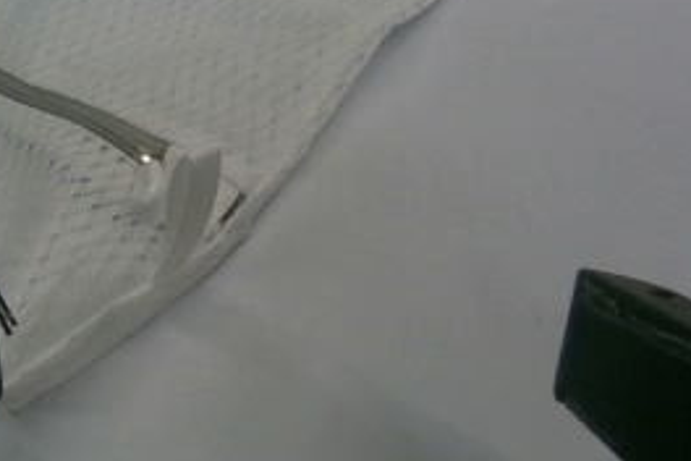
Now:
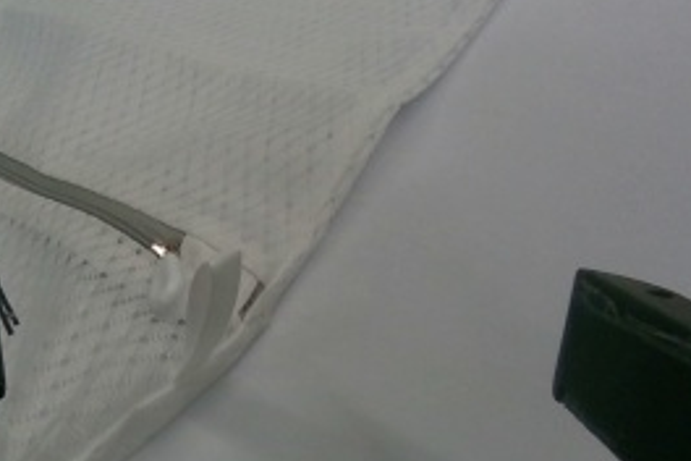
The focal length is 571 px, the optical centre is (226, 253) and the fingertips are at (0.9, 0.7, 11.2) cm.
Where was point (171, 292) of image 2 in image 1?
[152, 197]
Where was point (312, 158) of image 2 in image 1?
[300, 75]
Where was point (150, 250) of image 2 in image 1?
[133, 158]
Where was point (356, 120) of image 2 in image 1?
[346, 40]
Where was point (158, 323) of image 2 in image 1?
[138, 226]
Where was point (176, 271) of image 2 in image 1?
[158, 178]
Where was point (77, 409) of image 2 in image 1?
[54, 301]
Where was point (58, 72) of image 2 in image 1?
out of view
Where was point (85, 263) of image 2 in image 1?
[67, 167]
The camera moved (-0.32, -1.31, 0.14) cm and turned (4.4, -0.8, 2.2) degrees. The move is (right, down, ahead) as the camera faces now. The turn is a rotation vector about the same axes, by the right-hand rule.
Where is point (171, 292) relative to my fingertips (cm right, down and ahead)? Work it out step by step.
Match in image 1: (152, 197)
Lens distortion: small
Corrected for the turn = (152, 197) rotated by (-4.4, 0.8, -2.2) degrees = (159, 244)
Shift in y = 244 - 292 = -48 px
Pixels from centre = 244 - 253 = -9 px
Depth = (focal length * move down - pixels from centre * move ahead) / shift = (571 * (-1.31) - (-9) * 0.14) / (-48) = (-748.01 - (-1.26)) / (-48) = -746.75 / (-48) = 15.6 cm
Right of the camera = (x - centre x) * depth / focal length = (171 - 226) * 15.6 / 571 = -1.5 cm
Down from the camera = (y - centre y) * depth / focal length = (292 - 253) * 15.6 / 571 = 1.1 cm
From the fingertips = (right, down, depth) - fingertips = (-1.5, 1.1, 15.6) - (0.9, 0.7, 11.2) = (-2.4, 0.4, 4.4) cm
Between the fingers? no
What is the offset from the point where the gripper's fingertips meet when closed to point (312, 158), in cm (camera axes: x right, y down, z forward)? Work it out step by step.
Match in image 1: (300, 75)
Lens distortion: small
Corrected for the turn = (300, 75) rotated by (-4.4, 0.8, -2.2) degrees = (301, 119)
Shift in y = 119 - 158 = -39 px
Pixels from centre = 119 - 253 = -134 px
Depth = (focal length * move down - pixels from centre * move ahead) / shift = (571 * (-1.31) - (-134) * 0.14) / (-39) = (-748.01 - (-18.76)) / (-39) = -729.25 / (-39) = 18.7 cm
Right of the camera = (x - centre x) * depth / focal length = (312 - 226) * 18.7 / 571 = 2.8 cm
Down from the camera = (y - centre y) * depth / focal length = (158 - 253) * 18.7 / 571 = -3.1 cm
From the fingertips = (right, down, depth) - fingertips = (2.8, -3.1, 18.7) - (0.9, 0.7, 11.2) = (1.9, -3.8, 7.5) cm
Between the fingers? no
